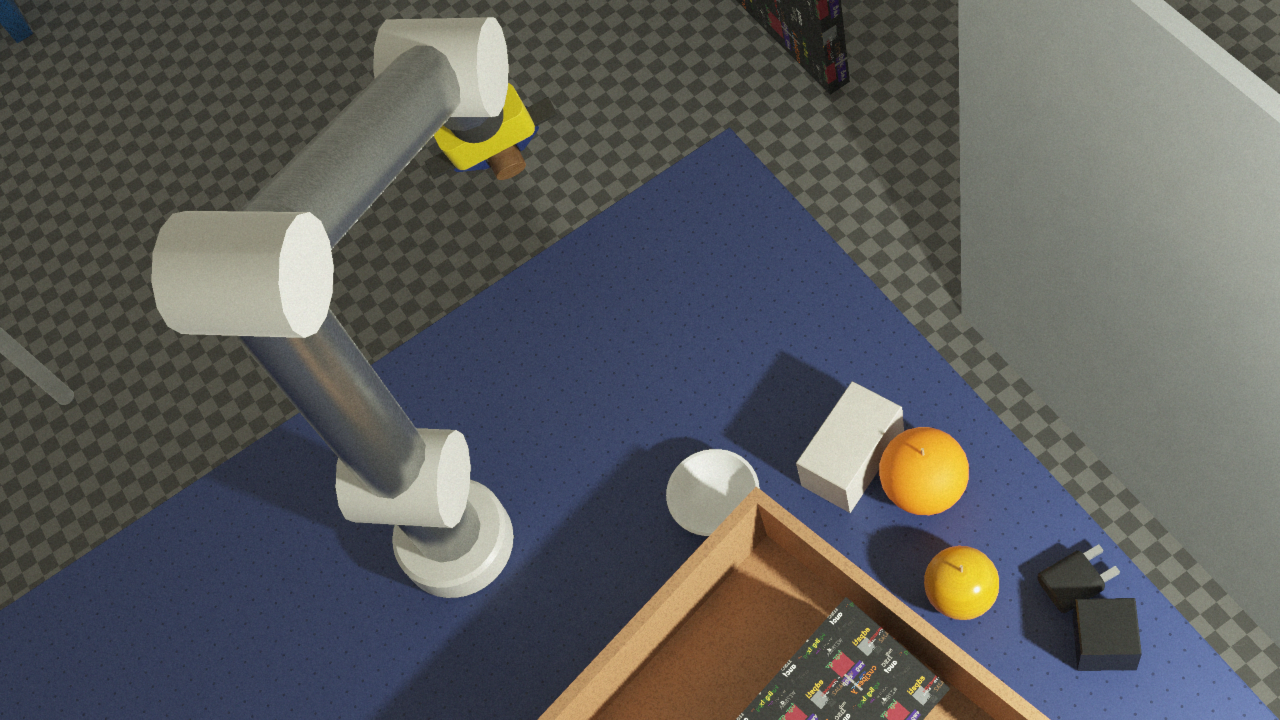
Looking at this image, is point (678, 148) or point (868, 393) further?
point (678, 148)

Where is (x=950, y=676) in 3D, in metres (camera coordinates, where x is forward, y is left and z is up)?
(1.221, -0.247, -0.252)

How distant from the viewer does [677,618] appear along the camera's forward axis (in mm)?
1284

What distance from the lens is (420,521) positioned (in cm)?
122.5

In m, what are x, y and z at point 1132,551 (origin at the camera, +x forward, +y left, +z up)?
(2.013, -0.646, -0.251)

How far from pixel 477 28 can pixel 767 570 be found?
0.51 metres

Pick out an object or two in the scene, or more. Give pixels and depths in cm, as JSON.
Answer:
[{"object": "cylinder", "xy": [507, 163], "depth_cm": 145.5}, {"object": "box", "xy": [849, 446], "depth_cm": 130.0}]

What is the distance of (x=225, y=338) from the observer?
96.40 inches

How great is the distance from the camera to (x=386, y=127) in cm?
109.6

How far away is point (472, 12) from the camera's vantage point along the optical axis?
8.782 ft

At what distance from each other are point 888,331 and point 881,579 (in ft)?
0.78

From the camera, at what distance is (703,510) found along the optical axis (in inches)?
53.09

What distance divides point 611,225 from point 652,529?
327 mm

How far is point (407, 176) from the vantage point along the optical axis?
253.3cm

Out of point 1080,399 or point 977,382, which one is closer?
point 1080,399

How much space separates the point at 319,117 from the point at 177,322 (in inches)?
68.20

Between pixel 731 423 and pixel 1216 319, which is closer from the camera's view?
pixel 731 423

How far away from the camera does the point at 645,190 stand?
1.53 m
